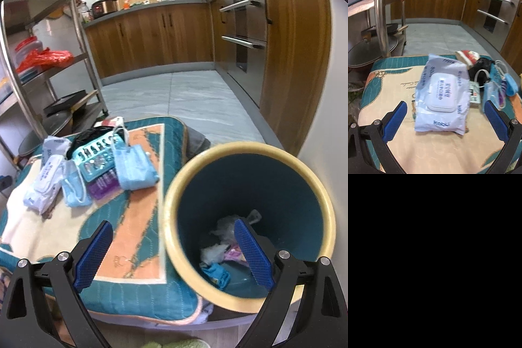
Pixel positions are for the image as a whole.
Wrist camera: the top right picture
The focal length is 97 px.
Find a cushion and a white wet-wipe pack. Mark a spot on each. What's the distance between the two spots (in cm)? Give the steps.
Cushion: pixel (446, 146), depth ~ 15.2 cm
White wet-wipe pack: pixel (442, 93), depth ~ 20.6 cm
Offset in the image plane ~ 10.2 cm
Depth offset = 20.6 - 15.2 = 5.4 cm
Distance = sqrt(offset in the image plane**2 + depth offset**2) = sqrt(10.2**2 + 5.4**2) = 11.5 cm
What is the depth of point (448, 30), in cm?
127.0
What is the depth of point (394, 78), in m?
0.254
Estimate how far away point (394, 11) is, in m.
1.117
